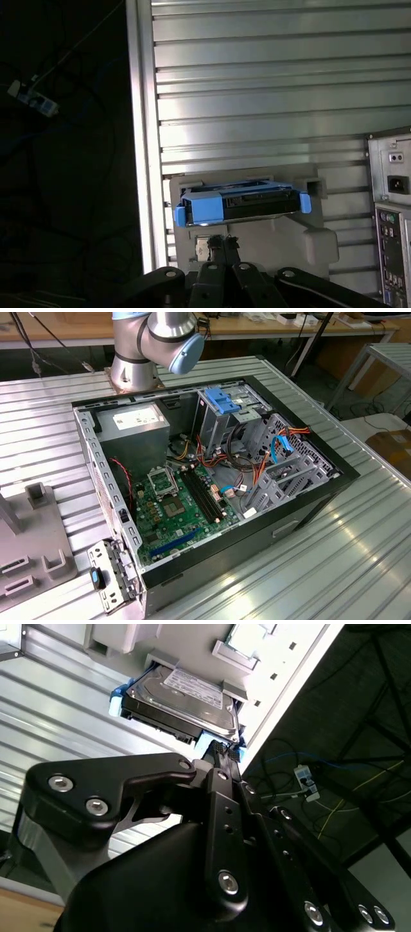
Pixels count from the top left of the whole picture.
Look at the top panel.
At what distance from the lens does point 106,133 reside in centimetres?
117.0

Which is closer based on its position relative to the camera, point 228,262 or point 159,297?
point 159,297

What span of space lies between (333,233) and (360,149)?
0.205m

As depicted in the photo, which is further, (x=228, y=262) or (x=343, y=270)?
(x=343, y=270)

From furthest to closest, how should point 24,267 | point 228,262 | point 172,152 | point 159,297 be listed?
point 24,267, point 172,152, point 228,262, point 159,297

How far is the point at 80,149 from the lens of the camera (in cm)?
115.9

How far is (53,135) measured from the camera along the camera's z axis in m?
1.151

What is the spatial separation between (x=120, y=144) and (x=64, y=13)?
67.4 centimetres

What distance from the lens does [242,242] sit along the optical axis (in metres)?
0.361

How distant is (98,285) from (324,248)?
1.219 m

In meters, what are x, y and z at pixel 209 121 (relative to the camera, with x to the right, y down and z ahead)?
(0.006, -0.053, 0.373)

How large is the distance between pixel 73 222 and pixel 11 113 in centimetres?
56.4

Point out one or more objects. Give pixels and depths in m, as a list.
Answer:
- dark blue-railed disk (247,203): 0.217 m
- pale gray cradle (322,247): 0.227 m
- ribbed metal table (257,97): 0.376 m

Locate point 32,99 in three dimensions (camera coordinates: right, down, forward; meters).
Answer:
(-0.780, -0.259, 1.133)

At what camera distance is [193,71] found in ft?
1.227

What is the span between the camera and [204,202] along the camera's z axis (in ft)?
0.694

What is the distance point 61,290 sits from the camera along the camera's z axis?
45.23 inches

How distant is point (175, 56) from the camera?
0.373 meters
